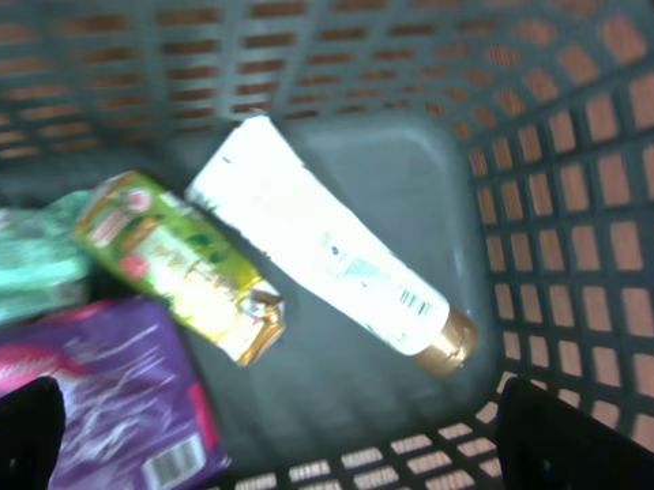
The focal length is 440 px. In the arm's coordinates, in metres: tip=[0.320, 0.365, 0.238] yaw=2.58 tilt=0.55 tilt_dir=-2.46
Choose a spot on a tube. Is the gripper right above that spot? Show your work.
Tube: at (327, 252)
Where the gripper would land: (214, 320)
Offset right in the image: about 0.074 m
Offset up in the image: about 0.043 m
Image right, in the arm's axes = (cos(yaw), sin(yaw)) = (cos(2.58), sin(2.58)) = (-0.846, 0.533)
Image up, in the arm's axes = (-sin(yaw), cos(yaw)) = (-0.533, -0.846)
Move = offset right * image right + offset up * image up = 0.074 * (-0.846, 0.533) + 0.043 * (-0.533, -0.846) = (-0.086, 0.003) m
Target = tip + move = (0.320, 0.365) + (-0.086, 0.003) = (0.234, 0.368) m
Distance to move = sqrt((-0.086)^2 + 0.003^2) = 0.086 m
Lined up (within 0.02 m)? 0.086 >= 0.02, so no
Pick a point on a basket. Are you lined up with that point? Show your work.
Basket: at (578, 204)
Where the gripper would land: (214, 320)
Offset right in the image: about 0.199 m
Offset up in the image: about 0.069 m
Image right, in the arm's axes = (cos(yaw), sin(yaw)) = (cos(2.58), sin(2.58)) = (-0.846, 0.533)
Image up, in the arm's axes = (-sin(yaw), cos(yaw)) = (-0.533, -0.846)
Move = offset right * image right + offset up * image up = 0.199 * (-0.846, 0.533) + 0.069 * (-0.533, -0.846) = (-0.205, 0.048) m
Target = tip + move = (0.320, 0.365) + (-0.205, 0.048) = (0.115, 0.413) m
Distance to move = sqrt((-0.205)^2 + 0.048^2) = 0.211 m
Lined up (within 0.02 m)? 0.211 >= 0.02, so no
